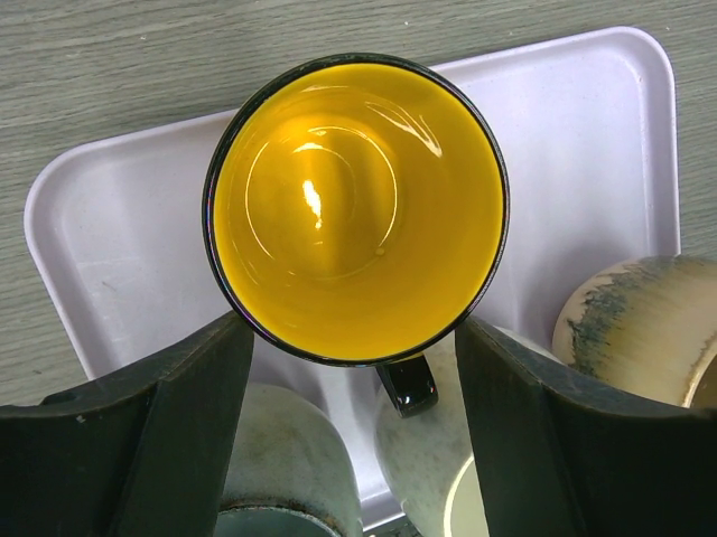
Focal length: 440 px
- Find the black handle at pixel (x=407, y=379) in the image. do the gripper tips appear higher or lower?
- Higher.
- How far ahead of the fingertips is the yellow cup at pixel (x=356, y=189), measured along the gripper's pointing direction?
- 5.8 cm.
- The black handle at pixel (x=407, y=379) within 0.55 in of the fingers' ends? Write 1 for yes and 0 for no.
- 0
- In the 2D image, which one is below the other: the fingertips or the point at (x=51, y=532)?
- The point at (x=51, y=532).
